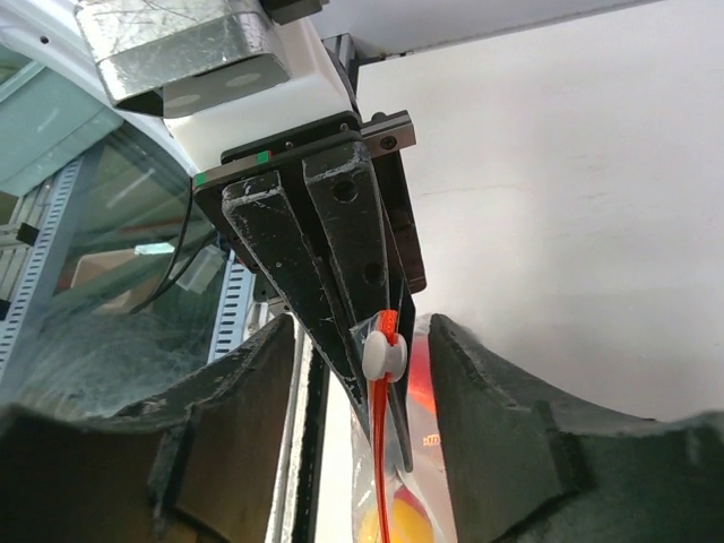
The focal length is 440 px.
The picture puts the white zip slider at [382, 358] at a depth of 15 cm.
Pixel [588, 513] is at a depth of 4 cm.
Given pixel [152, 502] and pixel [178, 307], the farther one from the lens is pixel [178, 307].
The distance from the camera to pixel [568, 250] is 42 cm.
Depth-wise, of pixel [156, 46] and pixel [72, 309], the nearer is pixel [156, 46].
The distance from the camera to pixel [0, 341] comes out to 63 cm.
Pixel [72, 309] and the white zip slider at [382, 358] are 62 cm apart.
